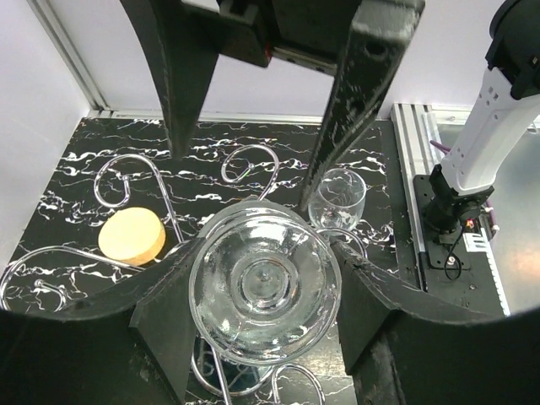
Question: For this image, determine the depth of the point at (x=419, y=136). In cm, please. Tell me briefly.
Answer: I'd estimate 73.7cm.

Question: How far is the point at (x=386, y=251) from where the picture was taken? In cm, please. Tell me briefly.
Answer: Somewhere near 59.8cm.

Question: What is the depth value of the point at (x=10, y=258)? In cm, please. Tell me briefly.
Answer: I'd say 59.8cm.

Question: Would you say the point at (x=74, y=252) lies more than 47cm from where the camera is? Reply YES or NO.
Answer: YES

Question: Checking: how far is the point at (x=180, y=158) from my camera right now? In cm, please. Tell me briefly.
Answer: I'd say 22.1cm.

